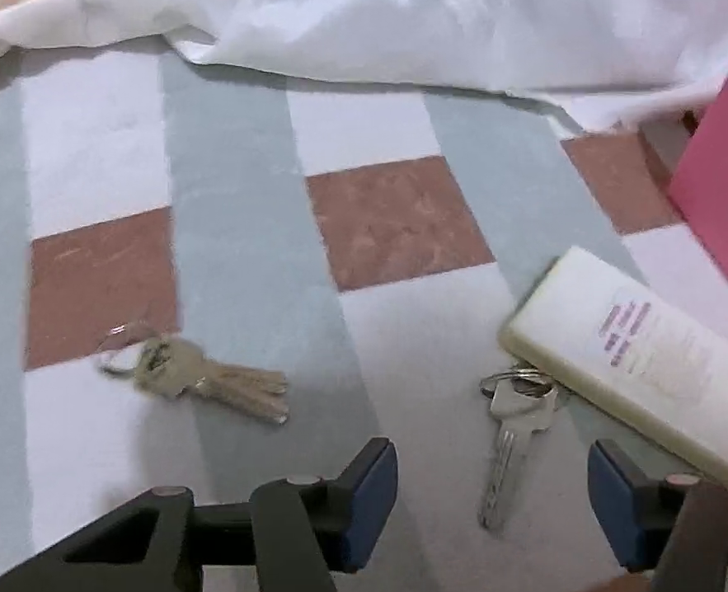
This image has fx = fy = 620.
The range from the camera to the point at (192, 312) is 24.2 centimeters.
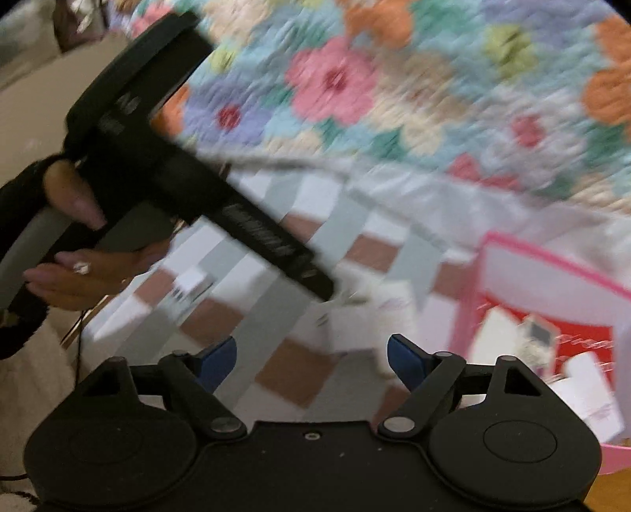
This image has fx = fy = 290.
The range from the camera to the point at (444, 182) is 37.2 centimeters.
